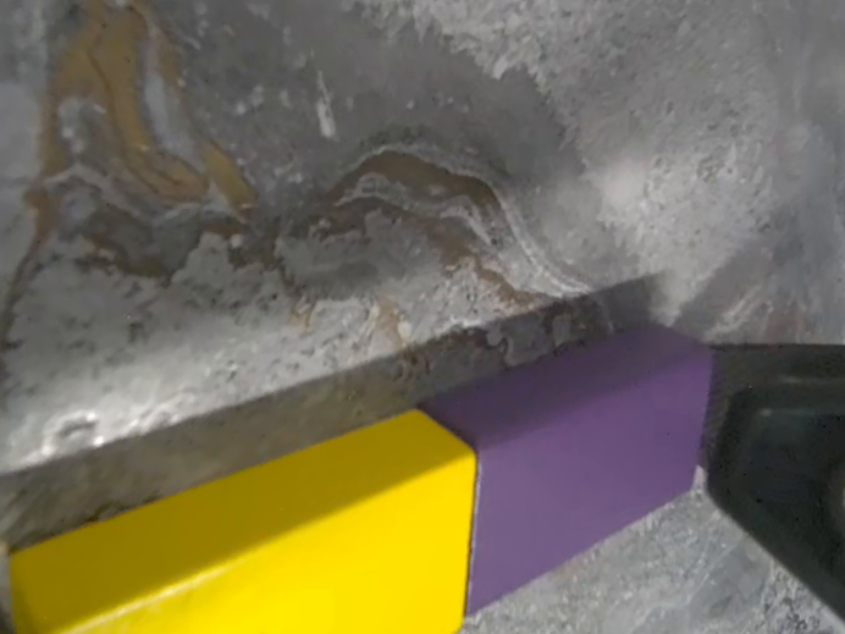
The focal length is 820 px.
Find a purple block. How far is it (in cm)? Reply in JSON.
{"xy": [583, 429], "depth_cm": 13.1}
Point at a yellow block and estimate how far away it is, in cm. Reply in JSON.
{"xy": [216, 612], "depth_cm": 9.4}
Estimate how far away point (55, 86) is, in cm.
8.5
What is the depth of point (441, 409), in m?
0.126
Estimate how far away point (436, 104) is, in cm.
11.7
